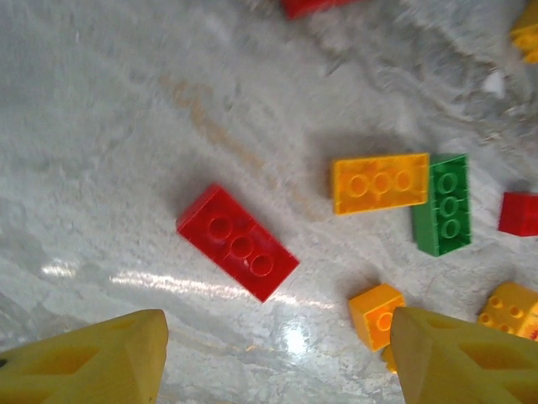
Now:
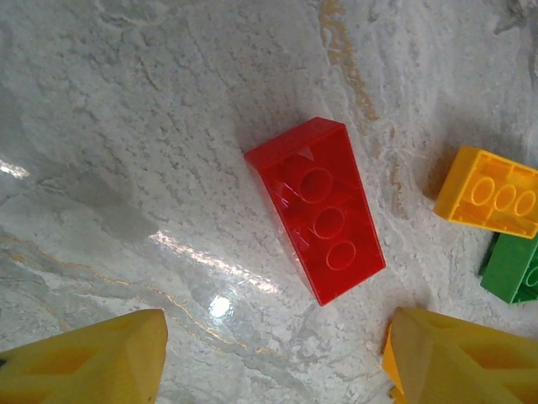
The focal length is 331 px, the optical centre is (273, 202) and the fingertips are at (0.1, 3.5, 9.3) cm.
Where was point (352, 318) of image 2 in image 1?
[315, 305]
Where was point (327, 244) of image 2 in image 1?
[247, 260]
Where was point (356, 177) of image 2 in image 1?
[246, 213]
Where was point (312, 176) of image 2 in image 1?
[216, 222]
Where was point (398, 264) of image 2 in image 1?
[334, 254]
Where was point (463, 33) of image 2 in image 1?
[302, 85]
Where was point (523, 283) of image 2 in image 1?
[441, 237]
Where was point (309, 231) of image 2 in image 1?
[232, 256]
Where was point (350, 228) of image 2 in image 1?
[260, 245]
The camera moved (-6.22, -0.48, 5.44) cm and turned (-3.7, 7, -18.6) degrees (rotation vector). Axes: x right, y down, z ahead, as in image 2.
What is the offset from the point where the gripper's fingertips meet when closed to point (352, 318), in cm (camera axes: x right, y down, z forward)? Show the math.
In image 1: (315, 305)
Lens distortion: small
Corrected for the turn = (315, 305) rotated by (3.7, -7, 18.6) degrees = (244, 283)
Disparity in x = 244 − 352 = -108 px
Pixels from centre = 244 − 273 = -29 px
Depth = (focal length × move right − pixels from centre × move ahead) ÷ disparity = (331 × (-6.22) − (-29) × 5.44) ÷ (-108) = (-2058.82 − (-157.76)) ÷ (-108) = -1901.06 ÷ (-108) = 17.6 cm
Right of the camera = (x − centre x) × depth ÷ focal length = (352 − 273) × 17.6 ÷ 331 = 4.2 cm
Down from the camera = (y − centre y) × depth ÷ focal length = (318 − 202) × 17.6 ÷ 331 = 6.2 cm
From the fingertips = (right, down, depth) − fingertips = (4.2, 6.2, 17.6) − (0.1, 3.5, 9.3) = (4.1, 2.7, 8.3) cm
Between the fingers? no
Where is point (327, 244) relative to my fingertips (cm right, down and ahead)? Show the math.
In image 1: (247, 260)
Lens distortion: small
Corrected for the turn = (247, 260) rotated by (3.7, -7, 18.6) degrees = (193, 221)
Disparity in x = 193 − 327 = -134 px
Pixels from centre = 193 − 273 = -80 px
Depth = (focal length × move right − pixels from centre × move ahead) ÷ disparity = (331 × (-6.22) − (-80) × 5.44) ÷ (-134) = (-2058.82 − (-435.2)) ÷ (-134) = -1623.62 ÷ (-134) = 12.1 cm
Right of the camera = (x − centre x) × depth ÷ focal length = (327 − 273) × 12.1 ÷ 331 = 2.0 cm
Down from the camera = (y − centre y) × depth ÷ focal length = (244 − 202) × 12.1 ÷ 331 = 1.5 cm
From the fingertips = (right, down, depth) − fingertips = (2.0, 1.5, 12.1) − (0.1, 3.5, 9.3) = (1.9, -2.0, 2.8) cm
Between the fingers? no
